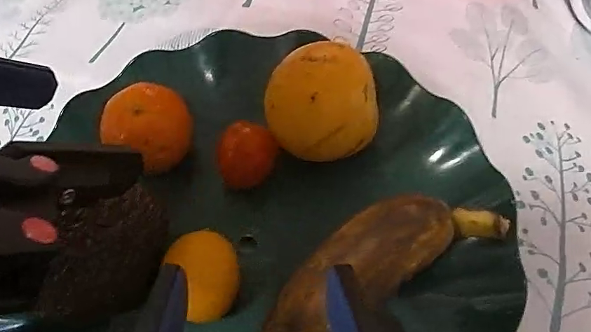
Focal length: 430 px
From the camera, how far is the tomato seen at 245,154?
Approx. 19.1 cm.
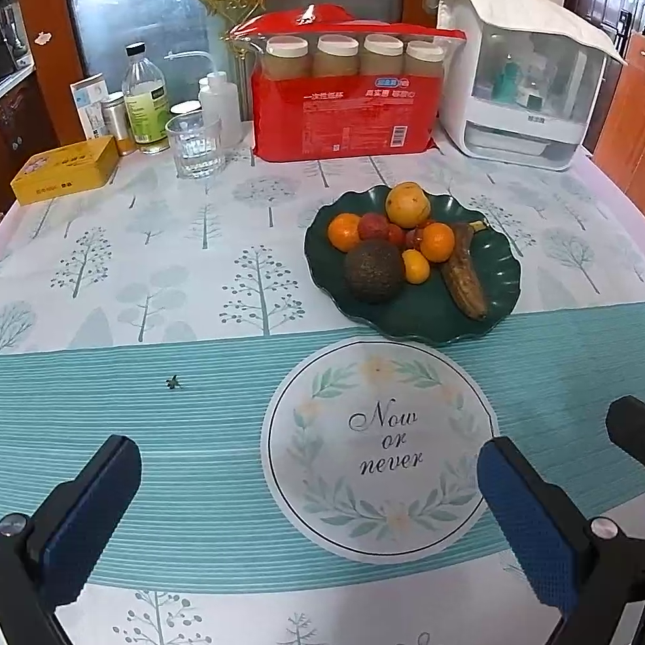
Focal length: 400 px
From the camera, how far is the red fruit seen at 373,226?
Approx. 39.7 cm.
